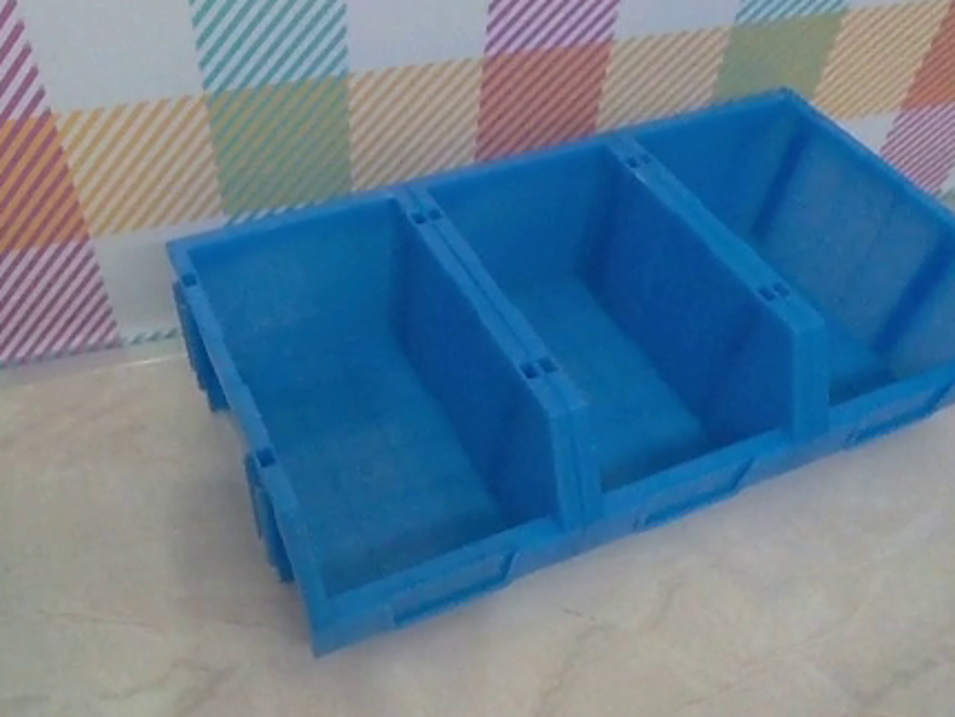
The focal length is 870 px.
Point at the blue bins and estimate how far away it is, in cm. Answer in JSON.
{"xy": [423, 583], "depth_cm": 43.2}
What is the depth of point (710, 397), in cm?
55.6
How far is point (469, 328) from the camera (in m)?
0.493
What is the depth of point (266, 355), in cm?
57.5
